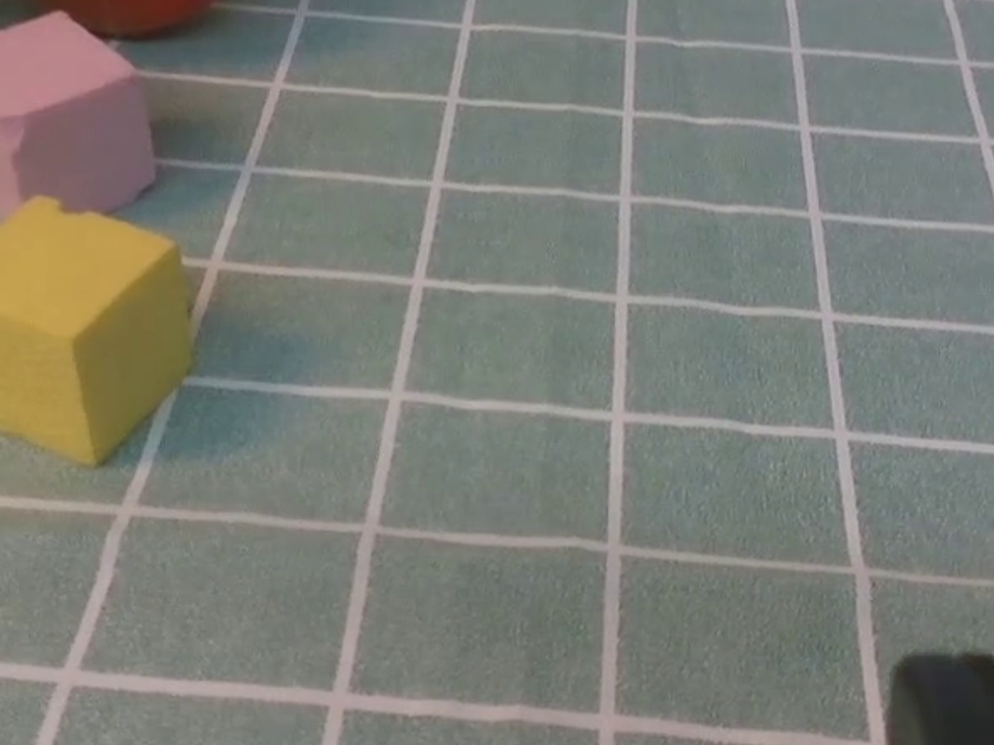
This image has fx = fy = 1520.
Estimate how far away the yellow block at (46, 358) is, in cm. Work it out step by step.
Real size ≈ 4.8 cm
Opposite edges: (17, 437), (101, 214)
Size in pixels = sqrt((101 - 17)^2 + (437 - 214)^2) = 238 px
Distance from the camera = focal length * real size / size in pixels = 1520 * 4.8 / 238 = 30.7 cm
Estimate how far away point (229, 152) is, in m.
0.39
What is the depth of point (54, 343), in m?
0.29
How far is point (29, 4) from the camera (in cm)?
42.3
